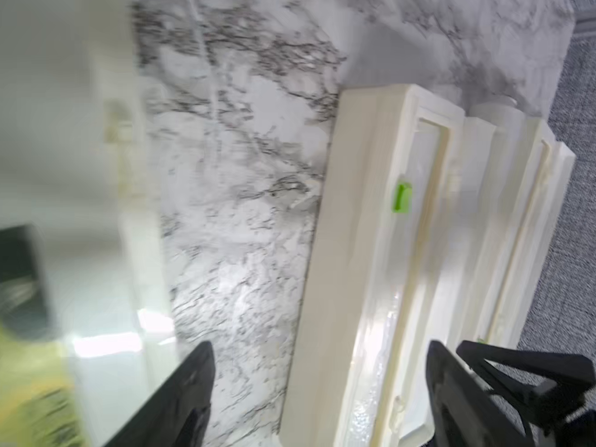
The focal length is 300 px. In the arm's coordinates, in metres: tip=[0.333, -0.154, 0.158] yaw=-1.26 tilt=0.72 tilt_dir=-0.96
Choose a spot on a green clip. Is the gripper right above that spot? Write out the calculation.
Green clip: at (404, 186)
Where the gripper would land: (177, 219)
Offset right in the picture: about 0.134 m
Offset up in the picture: about 0.015 m
Picture right, in the arm's axes = (cos(yaw), sin(yaw)) = (cos(-1.26), sin(-1.26)) = (0.306, -0.952)
Picture up, in the arm's axes = (-sin(yaw), cos(yaw)) = (0.952, 0.306)
Move = offset right * picture right + offset up * picture up = 0.134 * (0.306, -0.952) + 0.015 * (0.952, 0.306) = (0.055, -0.123) m
Goal = tip + move = (0.333, -0.154) + (0.055, -0.123) = (0.388, -0.277) m
Length of the move = sqrt(0.055^2 + (-0.123)^2) = 0.135 m
Lined up (within 0.02 m)? 0.135 >= 0.02, so no
